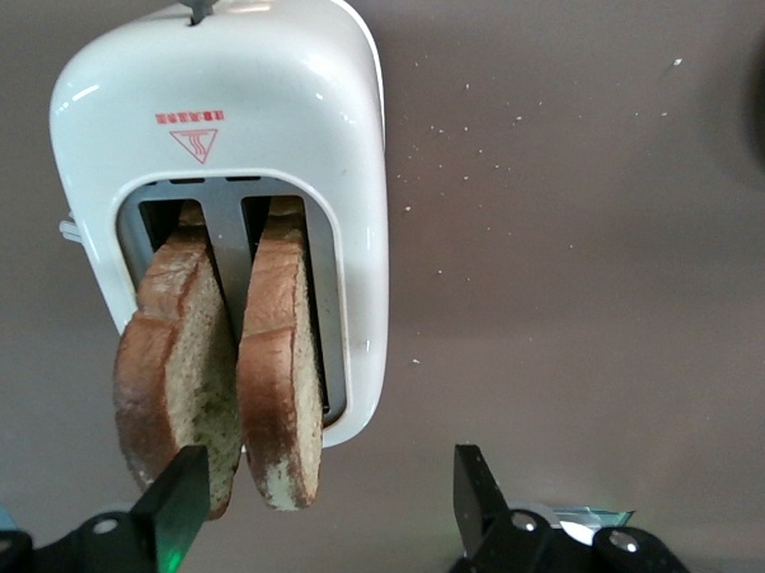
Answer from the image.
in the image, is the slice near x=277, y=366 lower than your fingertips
No.
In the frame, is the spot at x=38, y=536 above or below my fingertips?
Below.
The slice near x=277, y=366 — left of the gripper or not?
Yes.
